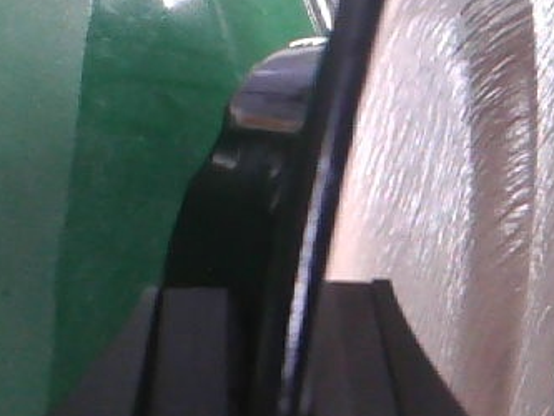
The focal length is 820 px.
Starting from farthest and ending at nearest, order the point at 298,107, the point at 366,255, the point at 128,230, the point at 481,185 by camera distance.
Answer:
the point at 128,230 > the point at 481,185 > the point at 366,255 > the point at 298,107

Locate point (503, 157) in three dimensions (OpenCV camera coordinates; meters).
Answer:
(0.064, -0.014, 0.233)

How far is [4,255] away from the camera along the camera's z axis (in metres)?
0.329

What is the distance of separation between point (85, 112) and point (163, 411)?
12.25 inches

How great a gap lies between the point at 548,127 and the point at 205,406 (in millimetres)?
176

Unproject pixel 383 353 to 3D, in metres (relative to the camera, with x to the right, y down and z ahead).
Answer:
(0.012, 0.017, 0.097)

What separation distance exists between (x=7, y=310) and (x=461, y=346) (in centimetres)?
17.9

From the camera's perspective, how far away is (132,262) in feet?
1.245

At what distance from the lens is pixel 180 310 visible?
0.104 m

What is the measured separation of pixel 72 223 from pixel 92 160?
0.114 feet

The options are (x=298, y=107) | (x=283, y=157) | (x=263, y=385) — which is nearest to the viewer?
(x=263, y=385)

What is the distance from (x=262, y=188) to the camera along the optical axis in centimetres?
11.3

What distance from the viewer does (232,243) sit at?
11.2 cm

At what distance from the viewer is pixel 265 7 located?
54.0 cm

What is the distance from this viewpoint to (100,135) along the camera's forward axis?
0.386 m

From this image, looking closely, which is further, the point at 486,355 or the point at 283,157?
the point at 486,355

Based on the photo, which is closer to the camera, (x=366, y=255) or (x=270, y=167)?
(x=270, y=167)

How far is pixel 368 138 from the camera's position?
171mm

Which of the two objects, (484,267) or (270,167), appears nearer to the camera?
(270,167)

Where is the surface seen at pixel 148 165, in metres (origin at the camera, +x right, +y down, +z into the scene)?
(-0.063, -0.021, 0.405)

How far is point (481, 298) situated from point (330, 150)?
0.161 m

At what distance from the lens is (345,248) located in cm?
17.9

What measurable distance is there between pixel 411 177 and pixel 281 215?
0.106 m
